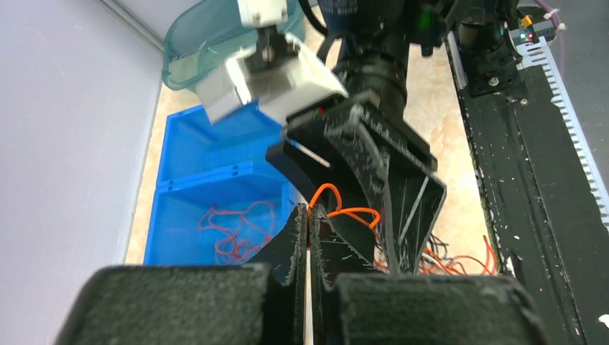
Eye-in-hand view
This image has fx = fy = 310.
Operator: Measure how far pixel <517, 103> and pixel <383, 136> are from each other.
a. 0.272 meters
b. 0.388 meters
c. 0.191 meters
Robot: b. 0.388 meters
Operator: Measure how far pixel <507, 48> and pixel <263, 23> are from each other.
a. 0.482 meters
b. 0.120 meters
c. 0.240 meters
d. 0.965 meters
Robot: a. 0.482 meters
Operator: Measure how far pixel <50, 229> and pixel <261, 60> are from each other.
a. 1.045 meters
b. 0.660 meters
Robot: b. 0.660 meters
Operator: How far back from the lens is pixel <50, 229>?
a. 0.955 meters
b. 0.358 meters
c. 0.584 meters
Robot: c. 0.584 meters
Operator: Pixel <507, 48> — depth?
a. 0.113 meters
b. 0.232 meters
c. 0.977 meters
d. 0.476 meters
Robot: d. 0.476 meters
